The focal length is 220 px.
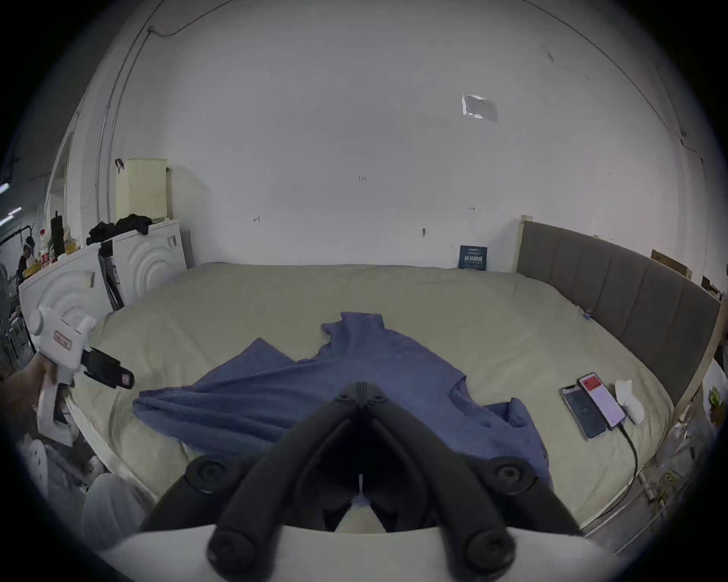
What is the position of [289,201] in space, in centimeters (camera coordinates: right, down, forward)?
(-42.3, -50.7, 110.2)

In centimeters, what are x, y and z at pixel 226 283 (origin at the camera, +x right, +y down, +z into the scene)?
(-62.0, -3.6, 84.2)

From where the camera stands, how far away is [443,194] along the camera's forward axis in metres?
1.035

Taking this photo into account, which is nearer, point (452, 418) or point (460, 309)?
point (452, 418)

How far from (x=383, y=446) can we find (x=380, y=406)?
0.017m

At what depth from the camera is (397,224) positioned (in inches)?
43.90

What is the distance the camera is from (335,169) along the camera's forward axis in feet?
3.360

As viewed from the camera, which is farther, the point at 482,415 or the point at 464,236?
the point at 464,236

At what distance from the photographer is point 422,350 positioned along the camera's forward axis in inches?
17.91

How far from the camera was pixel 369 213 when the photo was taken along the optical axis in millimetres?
1104

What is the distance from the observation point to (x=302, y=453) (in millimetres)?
54

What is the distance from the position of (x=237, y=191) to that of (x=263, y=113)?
0.520m

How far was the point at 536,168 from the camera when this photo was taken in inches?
35.11

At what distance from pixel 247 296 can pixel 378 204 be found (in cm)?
78.7

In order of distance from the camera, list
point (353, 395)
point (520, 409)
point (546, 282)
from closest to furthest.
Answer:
point (353, 395), point (520, 409), point (546, 282)

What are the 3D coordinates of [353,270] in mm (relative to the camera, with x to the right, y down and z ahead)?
(-49, -102, 1032)

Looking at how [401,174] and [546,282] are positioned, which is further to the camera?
[401,174]

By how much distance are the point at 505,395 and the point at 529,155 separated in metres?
1.365

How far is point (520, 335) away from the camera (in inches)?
19.04

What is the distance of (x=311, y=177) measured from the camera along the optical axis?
1.046 metres

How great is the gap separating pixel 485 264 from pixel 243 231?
1490mm

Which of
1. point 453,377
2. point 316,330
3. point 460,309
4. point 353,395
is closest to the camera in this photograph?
point 353,395

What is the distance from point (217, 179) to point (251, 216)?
381 millimetres
